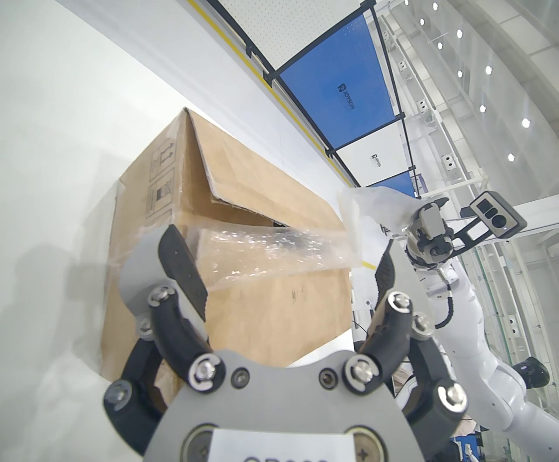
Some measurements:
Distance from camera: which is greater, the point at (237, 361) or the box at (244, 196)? The box at (244, 196)
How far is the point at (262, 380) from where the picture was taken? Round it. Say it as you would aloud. Six centimetres
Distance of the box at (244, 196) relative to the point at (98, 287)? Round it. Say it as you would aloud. Twenty-one centimetres
